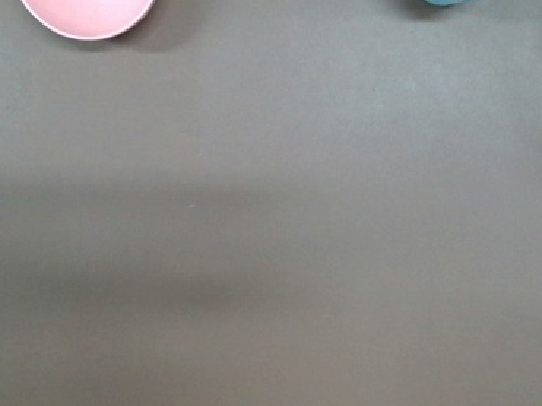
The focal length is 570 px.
Compute the depth of point (513, 263) in camera coordinates. Report lengths in m. No need to be exact.
approximately 0.56 m

Report the depth value at point (523, 149). Report lengths in m. No need to be exact.
approximately 0.54 m

Checking: how far is point (382, 272) from my camera right now in m? No need to be exact.
approximately 0.57 m

How far away does point (418, 136) sit from the point where this was shot in m? No need to be exact.
approximately 0.55 m

